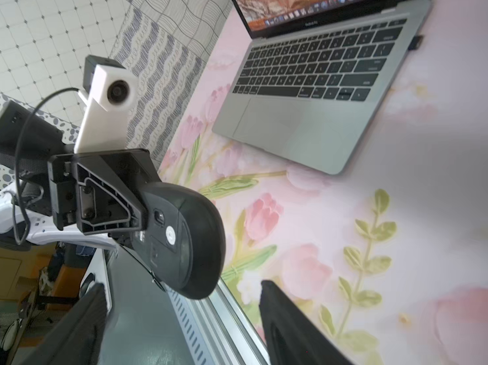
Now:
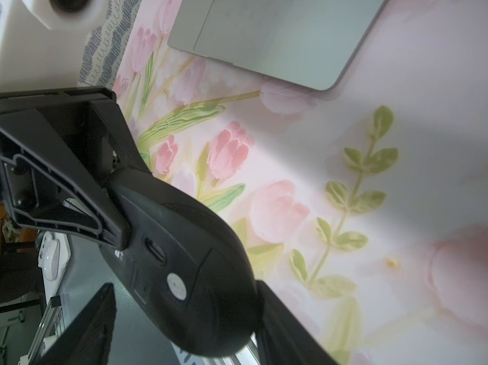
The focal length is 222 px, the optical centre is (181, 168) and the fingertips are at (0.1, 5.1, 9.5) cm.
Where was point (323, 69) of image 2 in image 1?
[332, 158]
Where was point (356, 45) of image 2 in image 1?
[355, 144]
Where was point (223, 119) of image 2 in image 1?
[257, 190]
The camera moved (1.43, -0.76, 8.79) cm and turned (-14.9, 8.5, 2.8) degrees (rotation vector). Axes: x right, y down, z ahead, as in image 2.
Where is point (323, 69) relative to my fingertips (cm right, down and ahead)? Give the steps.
Match in image 1: (332, 158)
Lens distortion: small
Corrected for the turn = (332, 158) rotated by (14.9, -8.5, -2.8) degrees = (292, 95)
Disparity in x = 292 - 323 = -31 px
Pixels from centre = 292 - 181 = 111 px
Depth = (focal length * move right - pixels from centre * move ahead) / disparity = (222 * 1.43 - 111 * 8.79) / (-31) = (317.46 - 975.69) / (-31) = -658.23 / (-31) = 21.2 cm
Right of the camera ≈ 13.5 cm
Down from the camera ≈ -8.9 cm
Offset = (right, down, depth) - fingertips = (13.5, -8.9, 21.2) - (0.1, 5.1, 9.5) = (13.4, -14.0, 11.7) cm
Between the fingers? no
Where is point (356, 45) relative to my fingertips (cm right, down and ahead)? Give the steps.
Match in image 1: (355, 144)
Lens distortion: small
Corrected for the turn = (355, 144) rotated by (14.9, -8.5, -2.8) degrees = (313, 80)
Disparity in x = 313 - 356 = -43 px
Pixels from centre = 313 - 181 = 132 px
Depth = (focal length * move right - pixels from centre * move ahead) / disparity = (222 * 1.43 - 132 * 8.79) / (-43) = (317.46 - 1160.28) / (-43) = -842.82 / (-43) = 19.6 cm
Right of the camera ≈ 15.5 cm
Down from the camera ≈ -10.1 cm
Offset = (right, down, depth) - fingertips = (15.5, -10.1, 19.6) - (0.1, 5.1, 9.5) = (15.4, -15.2, 10.1) cm
Between the fingers? no
